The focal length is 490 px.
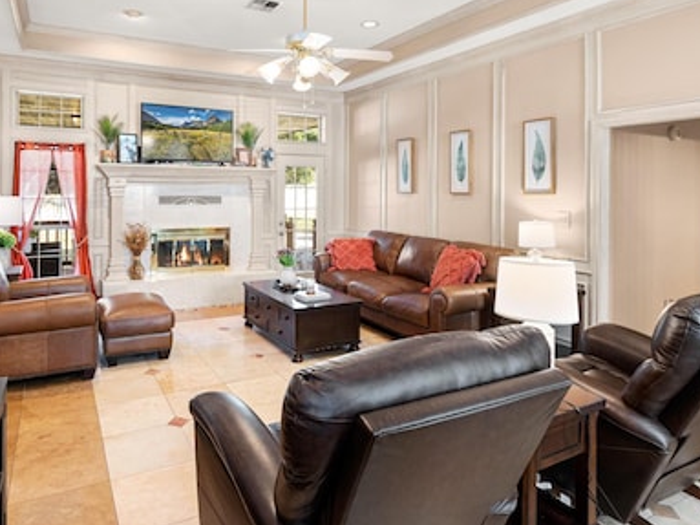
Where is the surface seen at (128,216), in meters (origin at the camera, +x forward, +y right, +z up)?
(5.78, -2.81, 0.58)

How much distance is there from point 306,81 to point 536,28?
236cm

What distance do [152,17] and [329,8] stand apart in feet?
5.86

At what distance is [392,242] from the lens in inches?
238

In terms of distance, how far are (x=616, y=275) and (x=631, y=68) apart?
1.76 meters

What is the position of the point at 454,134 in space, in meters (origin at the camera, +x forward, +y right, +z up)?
(5.58, 1.14, 1.47)

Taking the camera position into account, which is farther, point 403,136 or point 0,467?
point 403,136

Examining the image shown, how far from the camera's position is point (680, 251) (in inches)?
190

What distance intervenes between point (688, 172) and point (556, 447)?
3886 mm

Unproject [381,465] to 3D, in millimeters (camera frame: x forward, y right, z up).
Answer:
(1132, 57, -439)

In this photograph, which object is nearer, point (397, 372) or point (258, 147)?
point (397, 372)

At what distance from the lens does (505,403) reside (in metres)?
1.28

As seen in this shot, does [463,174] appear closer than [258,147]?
Yes

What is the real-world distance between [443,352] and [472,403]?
135 millimetres

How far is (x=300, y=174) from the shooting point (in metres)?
7.15

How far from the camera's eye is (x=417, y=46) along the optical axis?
5.25m

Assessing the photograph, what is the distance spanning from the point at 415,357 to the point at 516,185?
4.14 metres

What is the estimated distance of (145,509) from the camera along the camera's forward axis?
225 centimetres

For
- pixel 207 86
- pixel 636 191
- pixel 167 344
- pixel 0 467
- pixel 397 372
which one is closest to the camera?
pixel 397 372

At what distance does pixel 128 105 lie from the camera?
558cm

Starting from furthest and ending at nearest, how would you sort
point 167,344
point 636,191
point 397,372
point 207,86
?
point 207,86 → point 636,191 → point 167,344 → point 397,372

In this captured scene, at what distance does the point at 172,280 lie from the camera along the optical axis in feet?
18.9

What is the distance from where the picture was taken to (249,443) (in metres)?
1.57
